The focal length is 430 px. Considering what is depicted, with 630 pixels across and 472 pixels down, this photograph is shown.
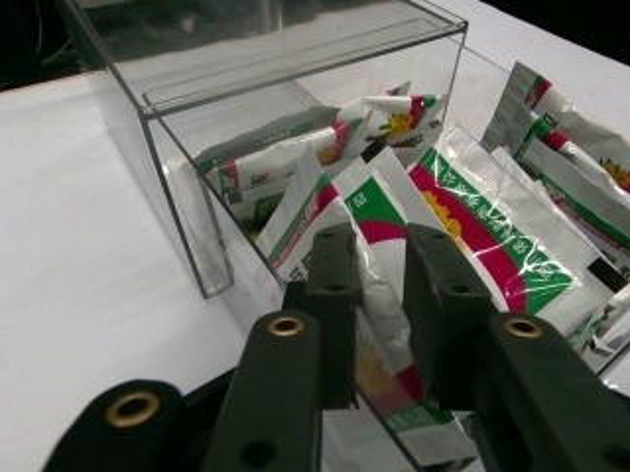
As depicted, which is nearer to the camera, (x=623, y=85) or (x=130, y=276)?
(x=130, y=276)

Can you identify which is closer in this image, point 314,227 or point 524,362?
point 524,362

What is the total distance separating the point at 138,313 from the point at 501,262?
175 millimetres

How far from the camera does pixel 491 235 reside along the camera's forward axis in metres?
0.128

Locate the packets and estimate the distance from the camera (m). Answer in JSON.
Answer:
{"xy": [499, 227], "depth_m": 0.128}

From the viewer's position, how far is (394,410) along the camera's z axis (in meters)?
0.095

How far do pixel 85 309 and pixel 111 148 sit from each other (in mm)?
137

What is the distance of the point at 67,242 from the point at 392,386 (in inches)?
8.82

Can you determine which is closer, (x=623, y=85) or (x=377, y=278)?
(x=377, y=278)

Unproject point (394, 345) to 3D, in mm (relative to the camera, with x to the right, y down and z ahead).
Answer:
(18, 25, 95)

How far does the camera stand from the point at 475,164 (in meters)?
0.130

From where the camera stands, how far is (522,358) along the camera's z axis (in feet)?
0.199

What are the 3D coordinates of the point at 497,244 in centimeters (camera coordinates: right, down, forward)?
(5.6, 0.3, 12.8)

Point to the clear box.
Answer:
(215, 126)

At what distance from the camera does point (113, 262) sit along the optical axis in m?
0.242

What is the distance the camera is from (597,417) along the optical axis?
0.049m

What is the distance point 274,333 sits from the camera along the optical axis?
0.224 ft

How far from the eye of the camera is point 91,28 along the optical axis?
0.613 feet

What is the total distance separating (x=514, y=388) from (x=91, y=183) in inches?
11.44
